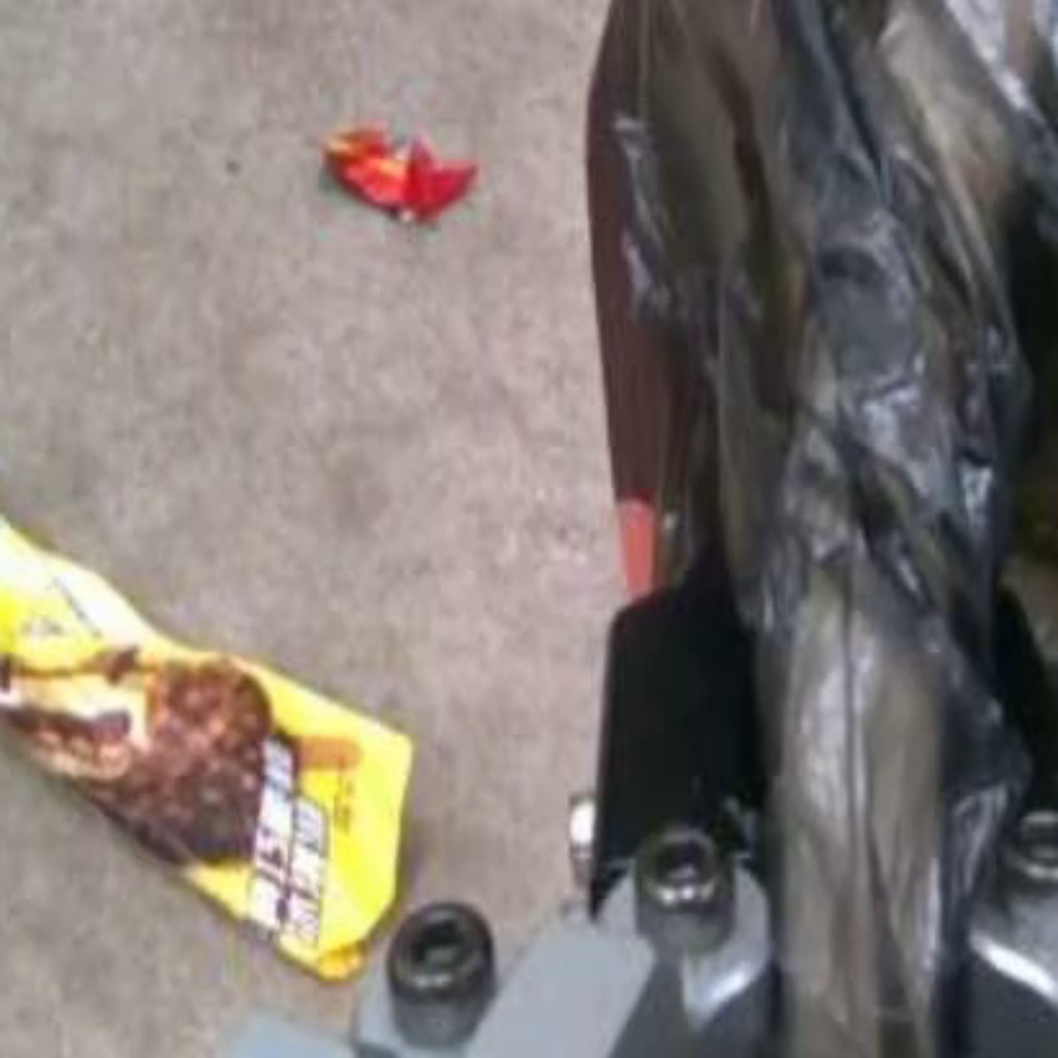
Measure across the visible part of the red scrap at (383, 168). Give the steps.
Real size ~ 7.0 cm
Opposite edges: (324, 147), (464, 198)
Apparent size = sqrt((464 - 324)**2 + (198 - 147)**2) = 149 px
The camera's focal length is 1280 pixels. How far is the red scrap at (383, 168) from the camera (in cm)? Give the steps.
Depth = focal length * real size / apparent size = 1280 * 7.0 / 149 = 60.1 cm
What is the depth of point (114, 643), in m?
0.454
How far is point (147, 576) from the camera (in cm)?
48.3
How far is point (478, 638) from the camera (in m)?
0.507
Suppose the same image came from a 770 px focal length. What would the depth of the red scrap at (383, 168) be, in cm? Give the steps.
Depth = focal length * real size / apparent size = 770 * 7.0 / 149 = 36.2 cm
